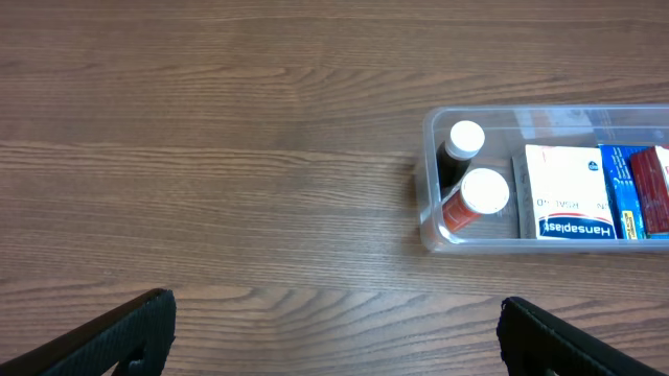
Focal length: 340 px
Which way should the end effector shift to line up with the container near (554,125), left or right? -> Right
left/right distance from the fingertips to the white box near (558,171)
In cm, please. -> Right by 23.6 cm
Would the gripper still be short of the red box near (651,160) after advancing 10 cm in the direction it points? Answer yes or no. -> Yes
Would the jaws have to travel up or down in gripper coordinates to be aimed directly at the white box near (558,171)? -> Down
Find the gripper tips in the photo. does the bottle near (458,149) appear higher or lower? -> Higher
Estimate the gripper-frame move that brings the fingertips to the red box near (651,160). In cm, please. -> Right by 31.7 cm; down by 5.1 cm; forward by 24.6 cm
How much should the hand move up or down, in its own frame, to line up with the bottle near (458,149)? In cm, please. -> Down by 2.5 cm
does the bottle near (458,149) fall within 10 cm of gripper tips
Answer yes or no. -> No
